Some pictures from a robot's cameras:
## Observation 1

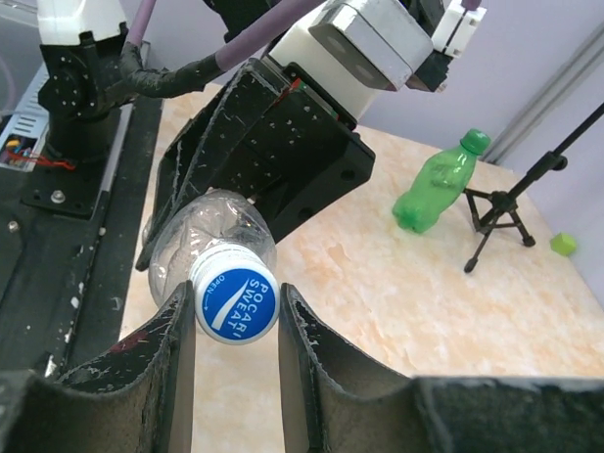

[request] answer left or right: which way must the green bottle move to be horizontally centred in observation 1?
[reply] left
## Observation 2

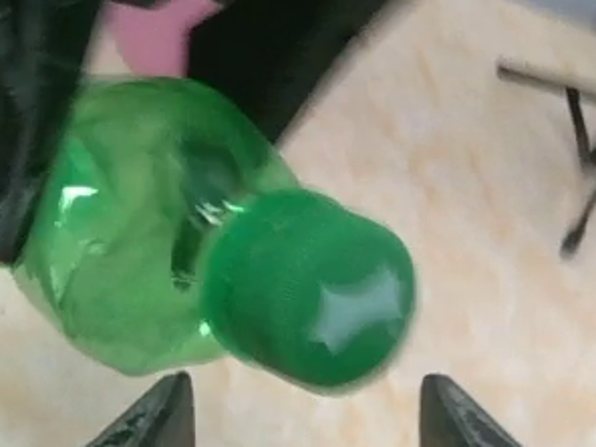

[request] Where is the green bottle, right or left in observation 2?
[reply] left
